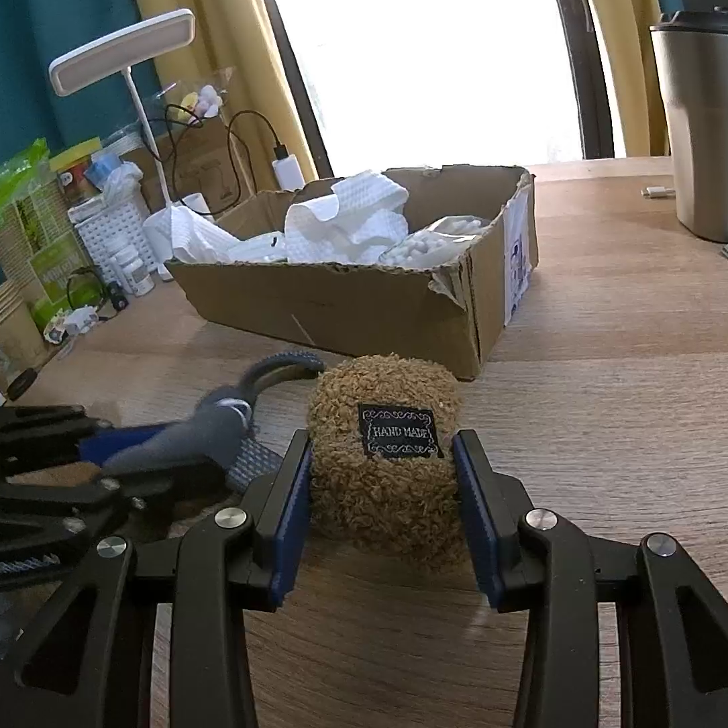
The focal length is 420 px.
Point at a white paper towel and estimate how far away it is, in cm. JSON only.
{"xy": [354, 224], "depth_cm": 24.5}
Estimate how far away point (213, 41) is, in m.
0.528
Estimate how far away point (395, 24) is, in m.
1.253
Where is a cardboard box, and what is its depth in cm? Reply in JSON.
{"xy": [447, 315], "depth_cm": 17.1}
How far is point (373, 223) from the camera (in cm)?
24.9
